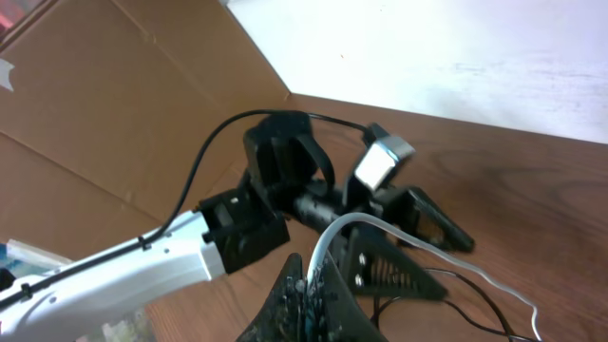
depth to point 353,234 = 23.9 cm
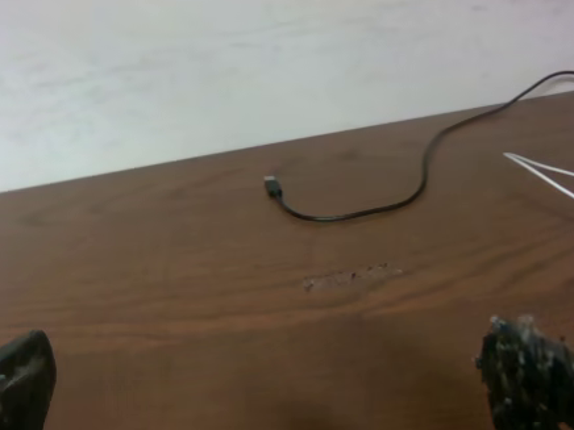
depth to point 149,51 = 54.1 cm
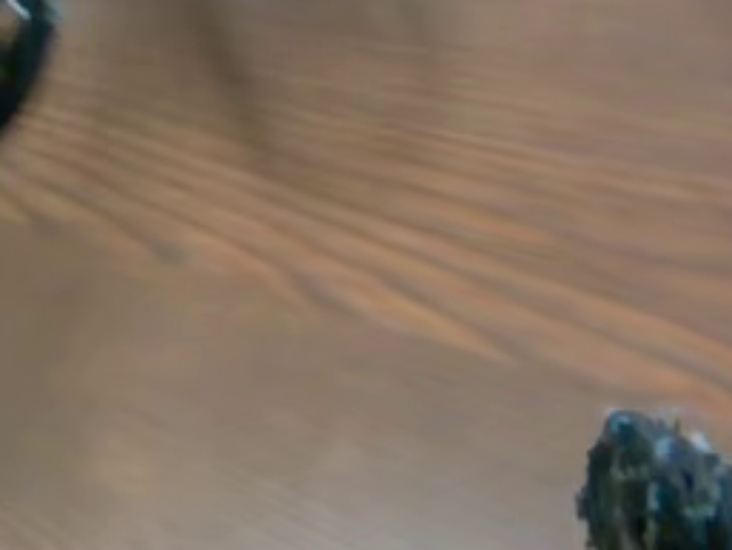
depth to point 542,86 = 41.5 cm
